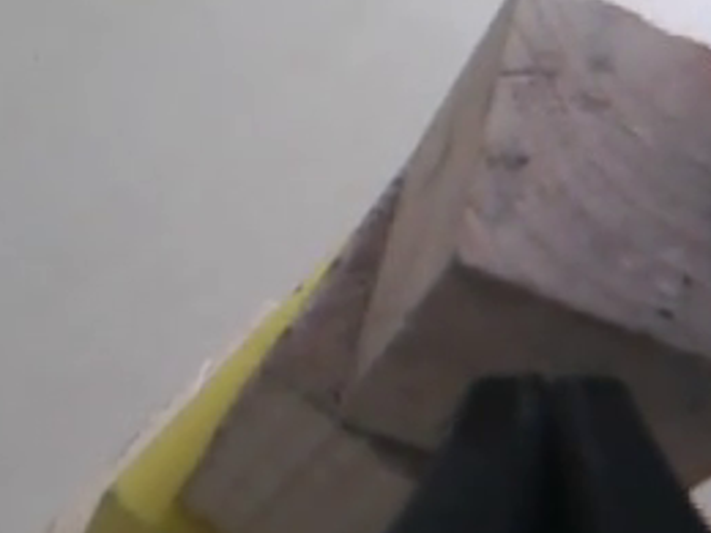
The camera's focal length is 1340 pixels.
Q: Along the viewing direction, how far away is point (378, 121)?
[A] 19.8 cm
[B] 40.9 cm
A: B
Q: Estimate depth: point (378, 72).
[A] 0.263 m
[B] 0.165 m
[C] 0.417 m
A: C
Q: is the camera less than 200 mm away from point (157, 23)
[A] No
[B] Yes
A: A
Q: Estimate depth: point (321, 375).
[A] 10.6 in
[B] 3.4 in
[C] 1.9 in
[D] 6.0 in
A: D
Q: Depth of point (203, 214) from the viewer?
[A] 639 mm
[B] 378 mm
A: B
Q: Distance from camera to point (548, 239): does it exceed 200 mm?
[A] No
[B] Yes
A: A
